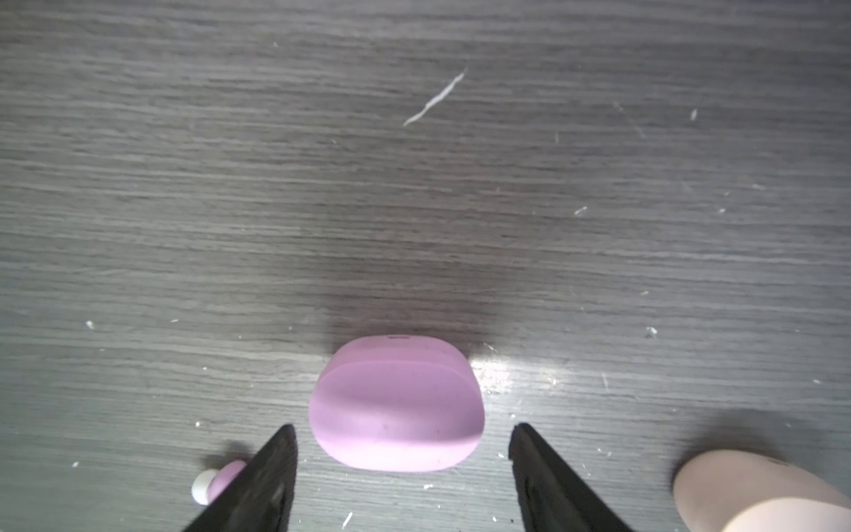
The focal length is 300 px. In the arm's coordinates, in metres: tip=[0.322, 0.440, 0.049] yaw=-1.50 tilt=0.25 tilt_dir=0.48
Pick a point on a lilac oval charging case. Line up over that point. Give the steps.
Lilac oval charging case: pixel (412, 373)
Going straight down, the gripper lands at: (410, 381)
Error right in the picture ≈ 0.002 m
Error up in the picture ≈ 0.020 m
Picture right, in the arm's axes = (cos(yaw), sin(yaw)) = (cos(-1.50), sin(-1.50)) = (0.071, -0.997)
Picture up, in the arm's axes = (-sin(yaw), cos(yaw)) = (0.997, 0.071)
Move = error right × picture right + error up × picture up = 0.002 × (0.071, -0.997) + 0.020 × (0.997, 0.071) = (0.020, -0.001) m
Goal = tip + move = (0.322, 0.440) + (0.020, -0.001) = (0.342, 0.439) m
Length of the move = √(0.020² + (-0.001)²) = 0.02002 m
Lined up to begin with (within 0.02 m)? 0.02002 ≥ 0.02, so no
